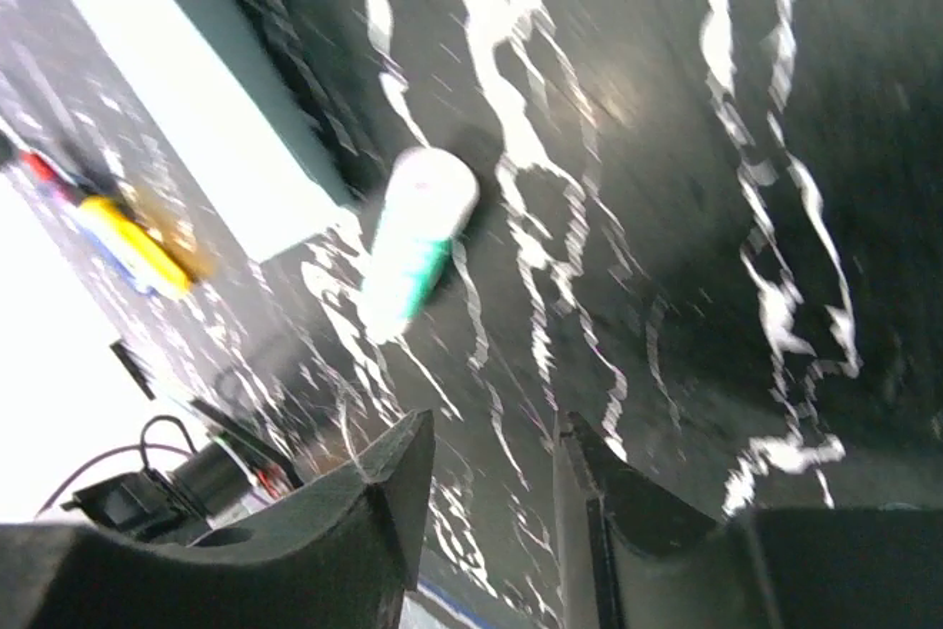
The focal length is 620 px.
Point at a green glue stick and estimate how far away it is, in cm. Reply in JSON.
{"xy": [430, 199], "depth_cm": 16.1}
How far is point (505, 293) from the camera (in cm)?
18.3
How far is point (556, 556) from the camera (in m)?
0.272
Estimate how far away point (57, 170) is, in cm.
40.1
